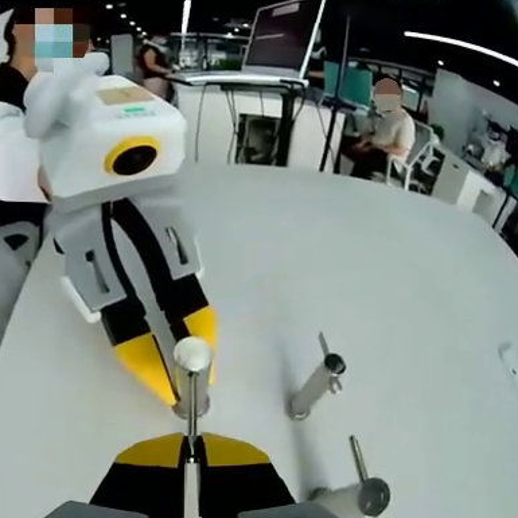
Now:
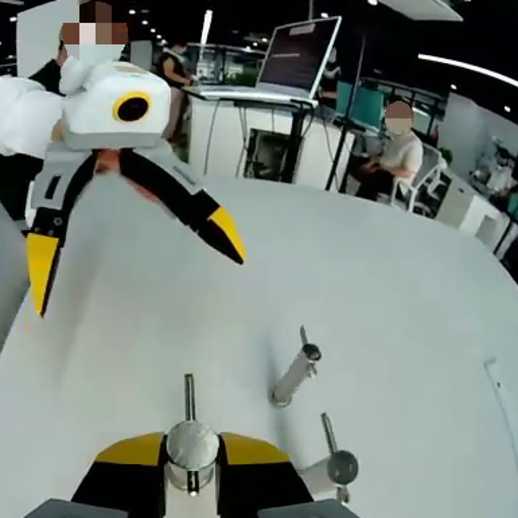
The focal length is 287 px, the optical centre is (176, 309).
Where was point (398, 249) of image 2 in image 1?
[404, 233]
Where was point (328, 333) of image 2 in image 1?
[342, 333]
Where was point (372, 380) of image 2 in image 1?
[390, 379]
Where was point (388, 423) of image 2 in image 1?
[408, 424]
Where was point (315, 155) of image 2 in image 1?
[308, 137]
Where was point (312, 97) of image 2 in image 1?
[302, 77]
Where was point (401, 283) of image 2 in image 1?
[411, 269]
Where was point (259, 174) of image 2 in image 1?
[250, 159]
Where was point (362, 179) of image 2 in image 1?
[355, 159]
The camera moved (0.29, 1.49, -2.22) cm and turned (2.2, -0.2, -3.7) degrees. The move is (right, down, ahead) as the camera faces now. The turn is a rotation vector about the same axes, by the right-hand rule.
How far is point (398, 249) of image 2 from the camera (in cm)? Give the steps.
Match in image 1: (404, 233)
Lens distortion: too large to triangulate
Estimated depth ≈ 36.6 cm
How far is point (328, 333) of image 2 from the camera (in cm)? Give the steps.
Match in image 1: (342, 333)
Lens distortion: too large to triangulate
Estimated depth ≈ 24.3 cm
